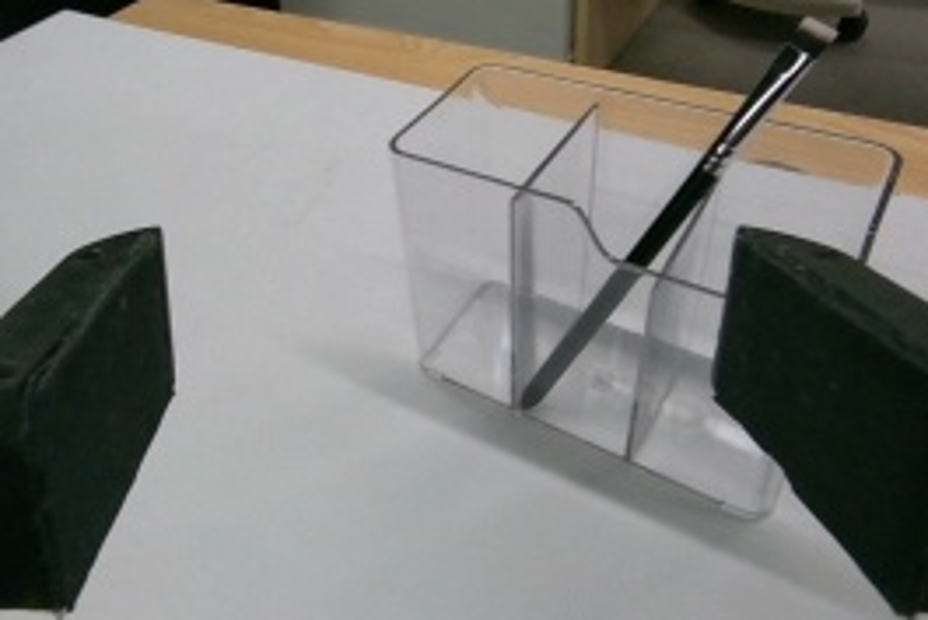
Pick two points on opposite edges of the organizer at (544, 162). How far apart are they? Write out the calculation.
Physical size ≈ 11.1 cm
Edge pixels: (545, 422), (665, 104)
Size in the image = √((665 − 545)² + (422 − 104)²) = 340 px
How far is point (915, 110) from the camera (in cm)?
143.3
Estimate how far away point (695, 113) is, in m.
0.227
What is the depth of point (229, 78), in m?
0.505
